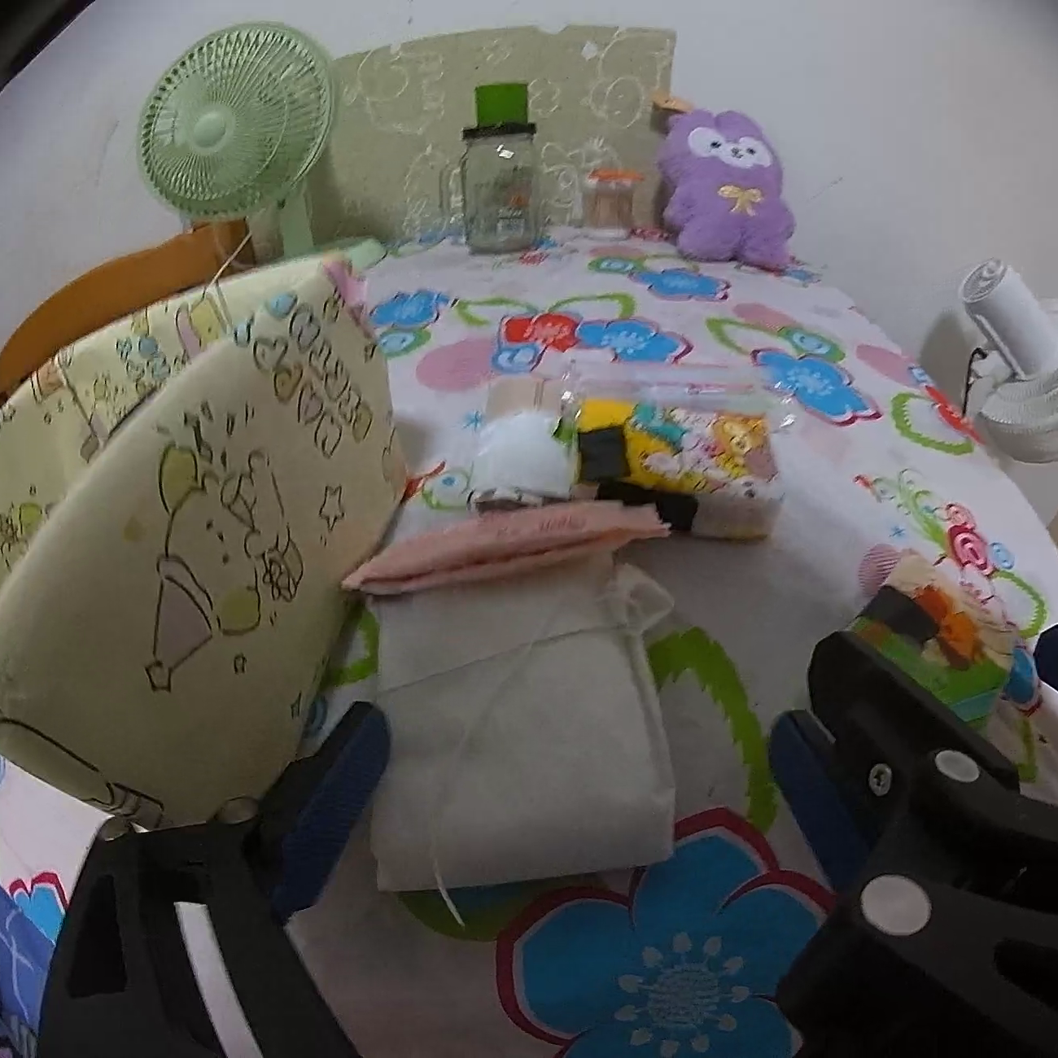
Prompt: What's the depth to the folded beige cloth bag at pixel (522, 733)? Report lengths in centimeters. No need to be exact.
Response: 11 centimeters

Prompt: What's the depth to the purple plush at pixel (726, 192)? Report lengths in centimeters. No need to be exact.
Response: 37 centimeters

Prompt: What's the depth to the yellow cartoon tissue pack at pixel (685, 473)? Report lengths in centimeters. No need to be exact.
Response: 16 centimeters

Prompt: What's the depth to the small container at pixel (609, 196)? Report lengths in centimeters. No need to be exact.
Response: 42 centimeters

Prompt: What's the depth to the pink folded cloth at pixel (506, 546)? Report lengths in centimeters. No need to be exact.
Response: 14 centimeters

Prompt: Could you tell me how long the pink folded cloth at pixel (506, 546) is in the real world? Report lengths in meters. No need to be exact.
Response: 0.09 meters

